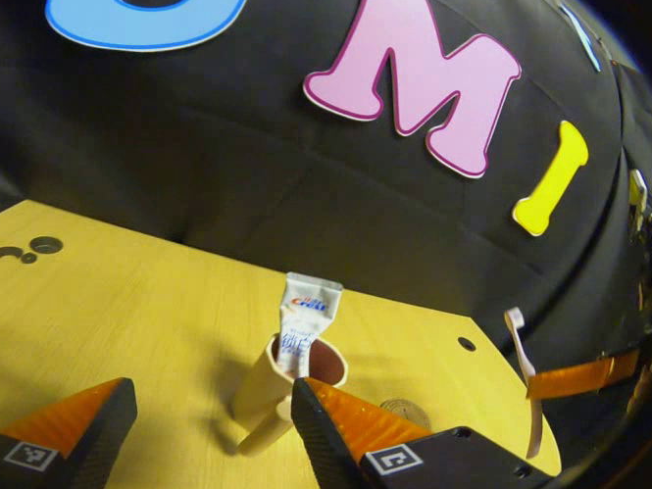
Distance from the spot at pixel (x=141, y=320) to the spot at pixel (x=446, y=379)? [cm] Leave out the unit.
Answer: 49
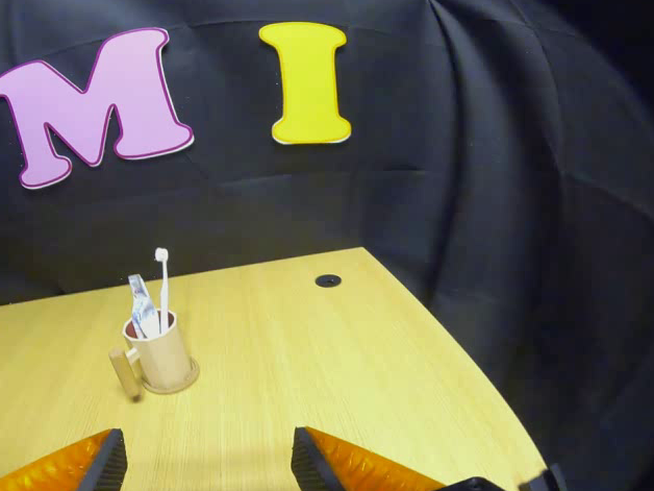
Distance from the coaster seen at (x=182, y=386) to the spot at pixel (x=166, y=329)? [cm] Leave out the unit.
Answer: 10
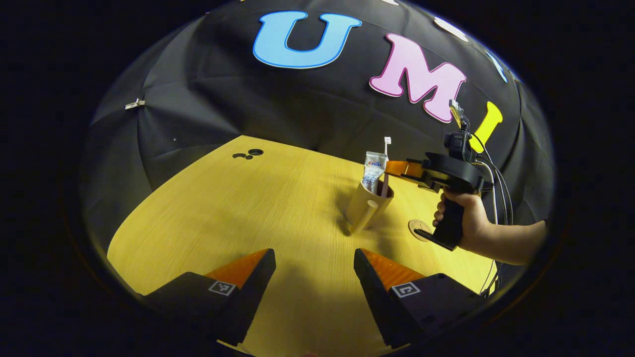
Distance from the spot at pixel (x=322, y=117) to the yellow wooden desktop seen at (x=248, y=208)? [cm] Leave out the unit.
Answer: 41
